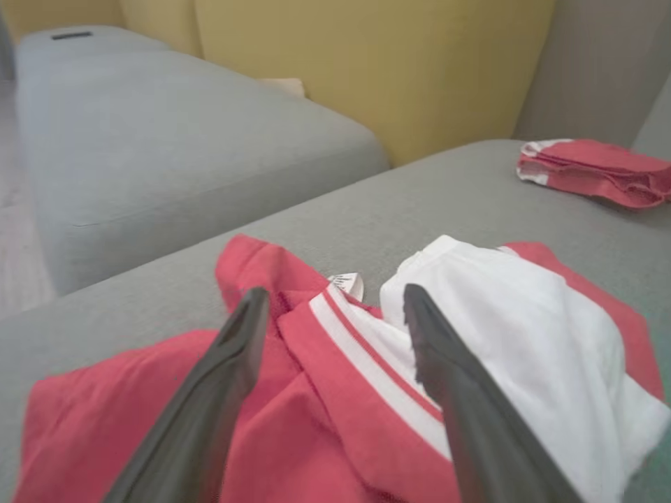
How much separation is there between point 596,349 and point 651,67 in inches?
30.03

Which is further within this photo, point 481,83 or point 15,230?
point 15,230

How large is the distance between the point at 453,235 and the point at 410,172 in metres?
0.151

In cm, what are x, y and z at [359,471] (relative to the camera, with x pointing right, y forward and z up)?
(0.9, 12.7, -8.6)

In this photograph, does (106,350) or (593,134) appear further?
(593,134)

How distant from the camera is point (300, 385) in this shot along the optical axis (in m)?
0.147

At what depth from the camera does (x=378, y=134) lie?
71.2 cm

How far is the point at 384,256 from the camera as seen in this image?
27.5 cm

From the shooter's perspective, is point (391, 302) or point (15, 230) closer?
point (391, 302)

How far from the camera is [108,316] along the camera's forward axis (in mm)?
230

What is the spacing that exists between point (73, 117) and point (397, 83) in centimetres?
59.5

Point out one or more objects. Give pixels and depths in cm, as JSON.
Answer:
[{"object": "red cloth", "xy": [96, 419], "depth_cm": 12.5}]

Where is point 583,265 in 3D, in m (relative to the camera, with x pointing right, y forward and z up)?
(0.201, 0.272, -0.012)

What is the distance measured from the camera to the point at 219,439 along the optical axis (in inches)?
2.59

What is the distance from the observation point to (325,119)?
656 mm

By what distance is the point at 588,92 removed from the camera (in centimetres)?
65.6

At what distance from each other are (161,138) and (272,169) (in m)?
0.181

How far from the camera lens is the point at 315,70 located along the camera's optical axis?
0.805 metres
